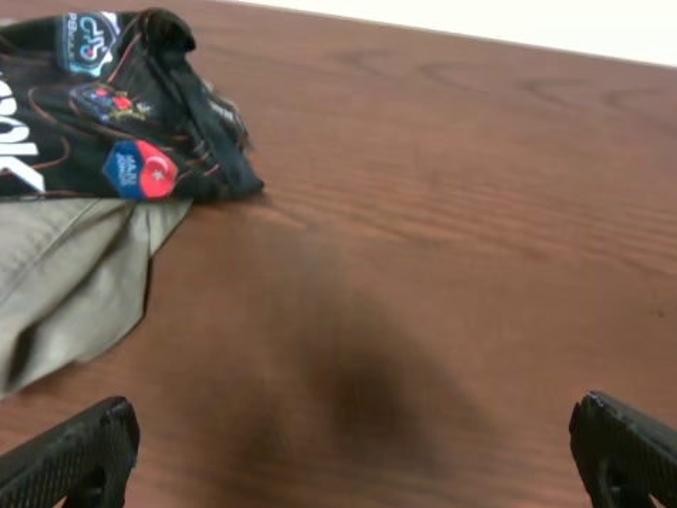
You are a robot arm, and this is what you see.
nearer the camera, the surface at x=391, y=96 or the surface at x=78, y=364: surface at x=78, y=364
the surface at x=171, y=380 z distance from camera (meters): 0.255
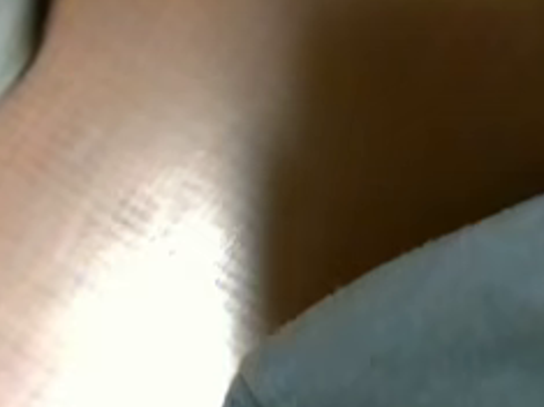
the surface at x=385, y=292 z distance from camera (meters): 0.107
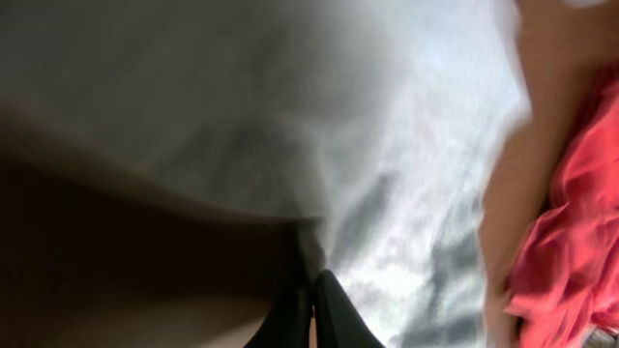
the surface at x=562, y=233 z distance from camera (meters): 0.208
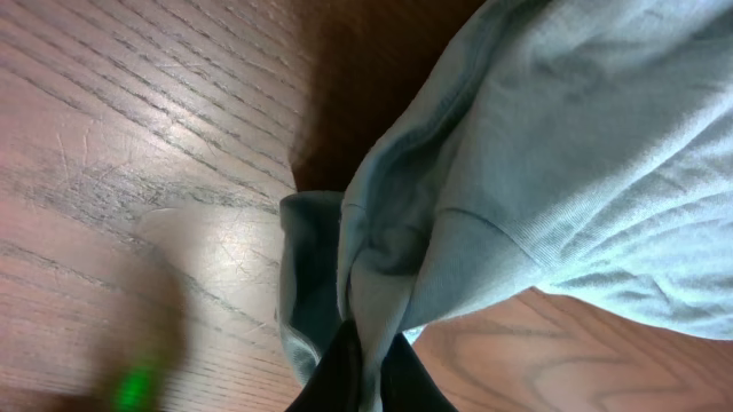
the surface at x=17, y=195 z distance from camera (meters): 0.144
